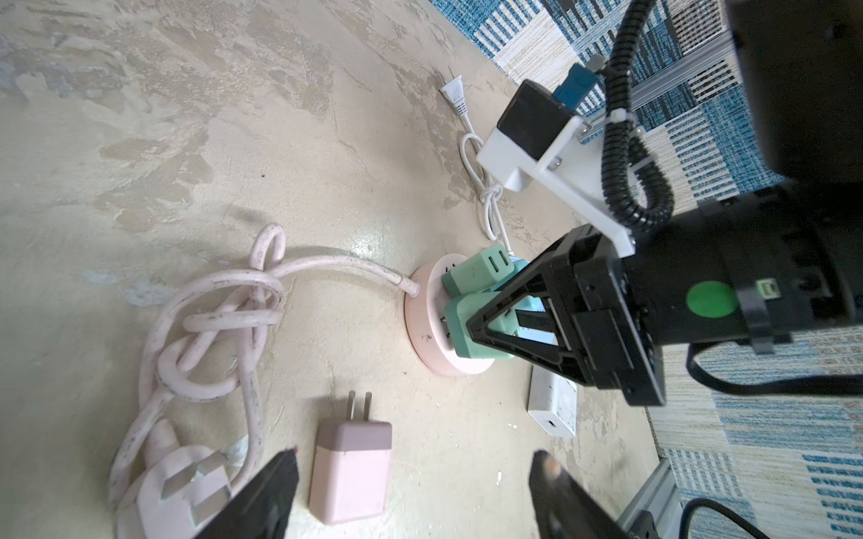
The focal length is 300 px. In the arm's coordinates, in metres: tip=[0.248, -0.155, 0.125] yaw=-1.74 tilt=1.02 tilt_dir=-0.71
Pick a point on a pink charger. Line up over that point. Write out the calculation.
Pink charger: pixel (355, 444)
Where the gripper would land: (281, 409)
Gap right in the picture: about 0.034 m
Gap up in the picture: about -0.016 m
Picture right, in the arm's axes = (cos(yaw), sin(yaw)) = (cos(-1.74), sin(-1.74)) = (-0.168, -0.986)
Picture up, in the arm's axes = (-sin(yaw), cos(yaw)) = (0.986, -0.168)
Move = gap right * picture right + gap up * picture up = 0.034 * (-0.168, -0.986) + (-0.016) * (0.986, -0.168) = (-0.021, -0.031) m
Goal = tip + move = (0.248, -0.155) + (-0.021, -0.031) = (0.227, -0.186) m
Distance to move = sqrt((-0.021)^2 + (-0.031)^2) = 0.037 m
Already lined up (within 0.02 m)? 0.037 >= 0.02, so no
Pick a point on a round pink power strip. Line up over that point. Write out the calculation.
Round pink power strip: pixel (424, 307)
Where the gripper would land: (281, 409)
Gap right in the picture: about 0.093 m
Gap up in the picture: about 0.066 m
Picture right, in the arm's axes = (cos(yaw), sin(yaw)) = (cos(-1.74), sin(-1.74)) = (-0.168, -0.986)
Picture up, in the arm's axes = (-sin(yaw), cos(yaw)) = (0.986, -0.168)
Move = gap right * picture right + gap up * picture up = 0.093 * (-0.168, -0.986) + 0.066 * (0.986, -0.168) = (0.049, -0.103) m
Goal = tip + move = (0.248, -0.155) + (0.049, -0.103) = (0.297, -0.258) m
Distance to move = sqrt(0.049^2 + (-0.103)^2) = 0.114 m
Already lined up (within 0.02 m)? 0.114 >= 0.02, so no
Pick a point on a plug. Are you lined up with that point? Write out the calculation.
Plug: pixel (453, 88)
Where the gripper would land: (281, 409)
Gap right in the picture: about 0.166 m
Gap up in the picture: about 0.350 m
Picture right, in the arm's axes = (cos(yaw), sin(yaw)) = (cos(-1.74), sin(-1.74)) = (-0.168, -0.986)
Picture up, in the arm's axes = (-sin(yaw), cos(yaw)) = (0.986, -0.168)
Move = gap right * picture right + gap up * picture up = 0.166 * (-0.168, -0.986) + 0.350 * (0.986, -0.168) = (0.317, -0.222) m
Goal = tip + move = (0.248, -0.155) + (0.317, -0.222) = (0.565, -0.377) m
Distance to move = sqrt(0.317^2 + (-0.222)^2) = 0.387 m
Lined up (within 0.02 m)? 0.387 >= 0.02, so no
